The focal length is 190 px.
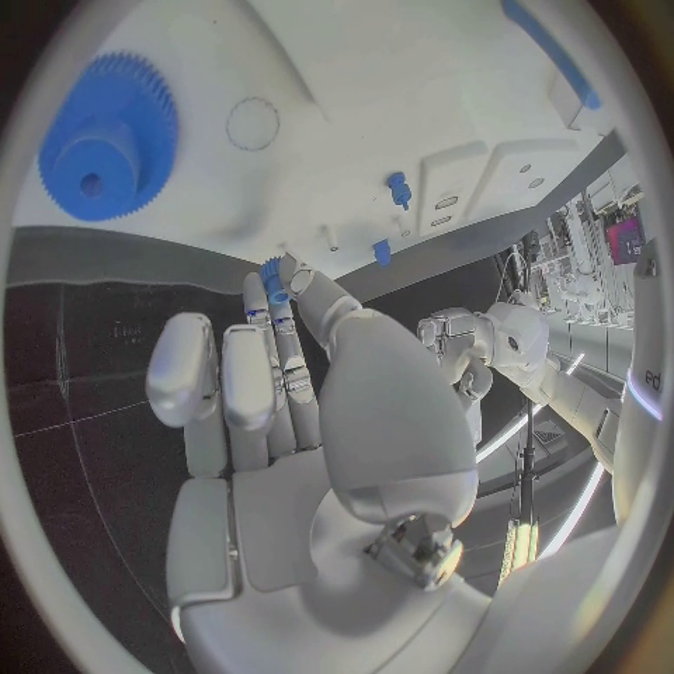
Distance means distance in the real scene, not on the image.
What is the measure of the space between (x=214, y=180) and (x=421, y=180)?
148 millimetres

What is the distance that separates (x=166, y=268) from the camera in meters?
0.13

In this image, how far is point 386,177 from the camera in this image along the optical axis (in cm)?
12.0

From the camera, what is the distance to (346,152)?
9.2 centimetres

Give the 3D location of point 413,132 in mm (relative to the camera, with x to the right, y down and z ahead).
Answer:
(50, -98, 83)

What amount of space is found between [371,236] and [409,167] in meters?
0.10

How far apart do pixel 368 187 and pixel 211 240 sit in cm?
12.7

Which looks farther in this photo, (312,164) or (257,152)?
(312,164)

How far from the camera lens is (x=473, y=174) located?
4.53 inches

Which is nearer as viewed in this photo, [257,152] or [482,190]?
[257,152]

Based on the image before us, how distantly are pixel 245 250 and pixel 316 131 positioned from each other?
11.2 centimetres

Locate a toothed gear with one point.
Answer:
(108,136)

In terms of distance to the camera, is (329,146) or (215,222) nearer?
(329,146)

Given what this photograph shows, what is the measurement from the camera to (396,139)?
8.7 cm

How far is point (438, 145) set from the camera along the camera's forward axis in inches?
3.62

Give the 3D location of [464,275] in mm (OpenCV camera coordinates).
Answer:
(534, -192, 635)

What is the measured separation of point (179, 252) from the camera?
117 mm

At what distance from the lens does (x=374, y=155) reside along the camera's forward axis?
0.10 meters
